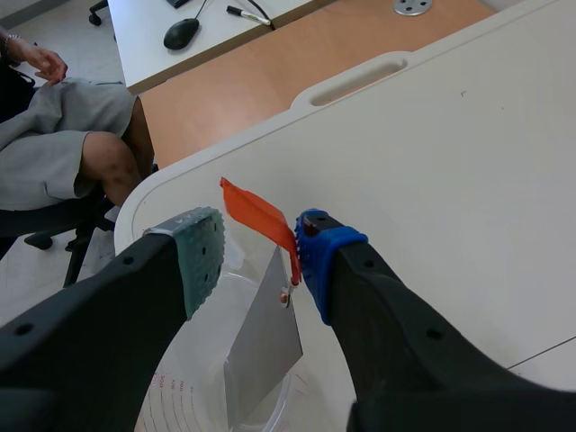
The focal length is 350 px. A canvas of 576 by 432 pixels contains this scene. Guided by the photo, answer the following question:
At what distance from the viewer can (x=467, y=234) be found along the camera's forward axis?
9.91 inches

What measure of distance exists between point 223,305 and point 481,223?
20.0 centimetres

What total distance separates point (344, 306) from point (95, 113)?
1144mm

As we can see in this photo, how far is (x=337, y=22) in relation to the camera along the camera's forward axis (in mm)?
725

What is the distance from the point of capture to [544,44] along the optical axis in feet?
1.02

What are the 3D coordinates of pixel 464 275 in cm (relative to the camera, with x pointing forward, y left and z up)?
(23.9, -11.7, -4.2)

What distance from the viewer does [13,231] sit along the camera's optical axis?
3.093ft

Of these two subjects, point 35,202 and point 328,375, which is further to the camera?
point 35,202

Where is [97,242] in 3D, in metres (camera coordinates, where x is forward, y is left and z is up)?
(1.441, 0.807, -0.117)

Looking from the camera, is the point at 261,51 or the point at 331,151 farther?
the point at 261,51

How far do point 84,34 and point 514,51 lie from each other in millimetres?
2716

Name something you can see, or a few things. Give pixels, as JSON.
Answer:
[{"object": "orange handle", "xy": [254, 210]}, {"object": "grey plate", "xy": [265, 346]}]

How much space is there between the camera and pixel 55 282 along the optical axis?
141.0 centimetres

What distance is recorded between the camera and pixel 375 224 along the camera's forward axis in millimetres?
271

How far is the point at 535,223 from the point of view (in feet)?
0.80

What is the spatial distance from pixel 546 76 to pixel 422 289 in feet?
0.72

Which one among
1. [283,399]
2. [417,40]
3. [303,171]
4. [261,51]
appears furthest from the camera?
[261,51]

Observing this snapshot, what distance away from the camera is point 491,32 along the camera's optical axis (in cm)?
33.0
